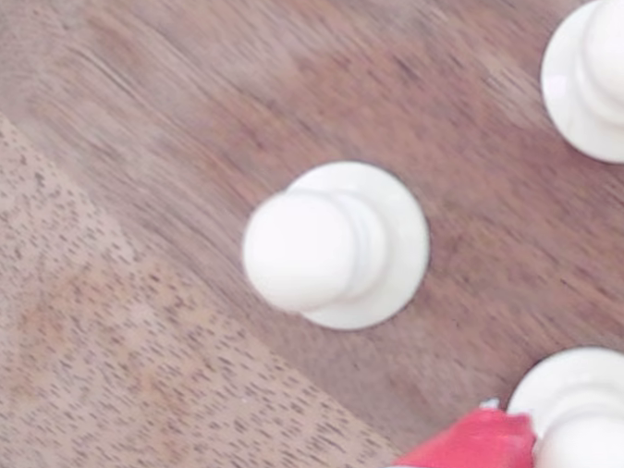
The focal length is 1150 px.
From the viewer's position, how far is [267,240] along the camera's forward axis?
0.348ft

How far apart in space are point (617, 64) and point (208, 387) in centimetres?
6.5

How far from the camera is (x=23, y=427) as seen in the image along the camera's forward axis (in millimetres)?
143

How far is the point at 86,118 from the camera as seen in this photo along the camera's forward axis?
140 mm

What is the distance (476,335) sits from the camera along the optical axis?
0.13 meters

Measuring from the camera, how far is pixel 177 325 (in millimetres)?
138

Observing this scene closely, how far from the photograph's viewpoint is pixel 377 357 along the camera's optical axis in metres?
0.13

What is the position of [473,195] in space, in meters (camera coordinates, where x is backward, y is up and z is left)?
(-0.130, 0.004, -0.019)

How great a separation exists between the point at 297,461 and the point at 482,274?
1.25 inches

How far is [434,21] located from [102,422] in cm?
6.5

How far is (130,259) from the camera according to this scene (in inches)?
5.46

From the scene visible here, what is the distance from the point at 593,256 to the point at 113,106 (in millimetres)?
61

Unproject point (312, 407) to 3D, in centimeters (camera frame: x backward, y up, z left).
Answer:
(-13.4, -2.1, 0.0)

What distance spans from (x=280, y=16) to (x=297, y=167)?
1.8cm

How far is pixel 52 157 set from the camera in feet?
0.46

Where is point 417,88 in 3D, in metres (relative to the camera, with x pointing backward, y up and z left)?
(-0.131, 0.017, -0.012)

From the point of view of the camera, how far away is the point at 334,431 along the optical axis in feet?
0.44
